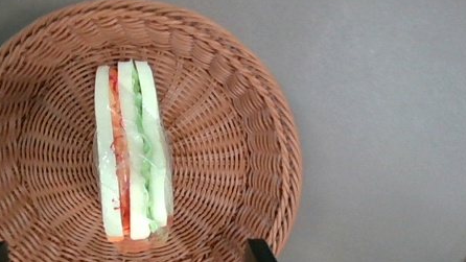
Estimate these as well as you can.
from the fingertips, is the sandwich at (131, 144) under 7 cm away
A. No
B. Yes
A

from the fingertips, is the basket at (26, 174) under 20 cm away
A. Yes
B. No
B

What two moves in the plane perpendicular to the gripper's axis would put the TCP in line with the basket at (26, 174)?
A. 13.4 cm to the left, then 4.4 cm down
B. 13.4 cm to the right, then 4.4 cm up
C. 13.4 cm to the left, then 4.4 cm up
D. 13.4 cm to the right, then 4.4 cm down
A

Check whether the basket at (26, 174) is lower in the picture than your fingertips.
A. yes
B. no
B

